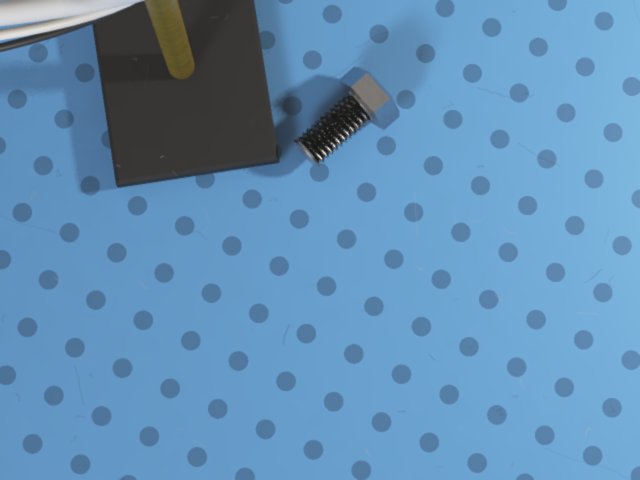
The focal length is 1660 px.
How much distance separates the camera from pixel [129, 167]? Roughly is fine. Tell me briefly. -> Somewhere near 875 mm.
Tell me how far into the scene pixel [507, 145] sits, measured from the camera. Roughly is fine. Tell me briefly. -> The camera is 895 mm from pixel [507, 145].
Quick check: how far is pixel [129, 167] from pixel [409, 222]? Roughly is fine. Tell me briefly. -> Around 152 mm, point to point.
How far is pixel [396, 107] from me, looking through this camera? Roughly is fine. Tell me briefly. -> 875 mm, roughly.
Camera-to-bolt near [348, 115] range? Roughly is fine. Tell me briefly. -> About 871 mm.
